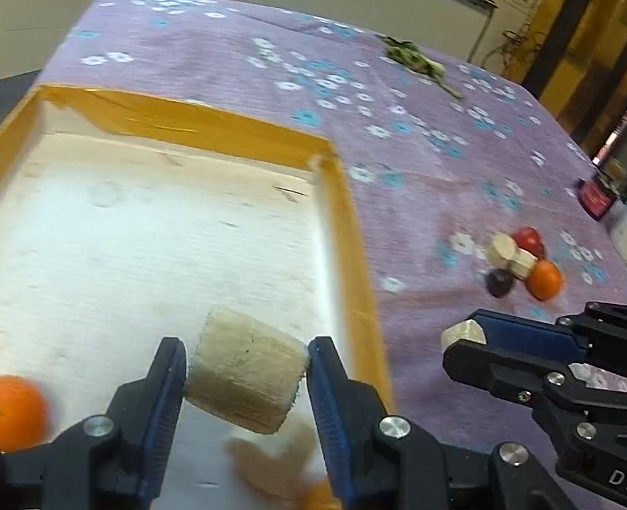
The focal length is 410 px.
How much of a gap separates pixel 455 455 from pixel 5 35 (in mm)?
1493

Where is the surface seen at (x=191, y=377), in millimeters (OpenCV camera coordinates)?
(-33, 34, 107)

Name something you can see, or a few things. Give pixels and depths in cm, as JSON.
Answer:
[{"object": "tray", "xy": [347, 210], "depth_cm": 26.0}]

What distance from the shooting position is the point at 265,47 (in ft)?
1.522

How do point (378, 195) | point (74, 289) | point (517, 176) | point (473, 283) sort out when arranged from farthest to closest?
1. point (517, 176)
2. point (378, 195)
3. point (473, 283)
4. point (74, 289)

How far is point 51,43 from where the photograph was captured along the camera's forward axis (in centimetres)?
98.7

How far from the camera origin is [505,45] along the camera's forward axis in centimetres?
140.3

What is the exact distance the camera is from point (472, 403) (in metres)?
0.246

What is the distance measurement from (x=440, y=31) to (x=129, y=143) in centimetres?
143.3

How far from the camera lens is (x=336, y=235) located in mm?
270

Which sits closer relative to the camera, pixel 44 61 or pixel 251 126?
pixel 251 126

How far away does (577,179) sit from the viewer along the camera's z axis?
585mm

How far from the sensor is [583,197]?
1.717ft

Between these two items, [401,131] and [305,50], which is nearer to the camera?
[401,131]

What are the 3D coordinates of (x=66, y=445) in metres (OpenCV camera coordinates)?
(-0.047, 0.039, 0.063)

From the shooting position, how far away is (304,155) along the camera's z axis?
0.309 meters

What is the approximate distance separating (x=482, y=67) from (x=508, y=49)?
0.149 meters

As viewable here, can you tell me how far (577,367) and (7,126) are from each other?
0.321 meters
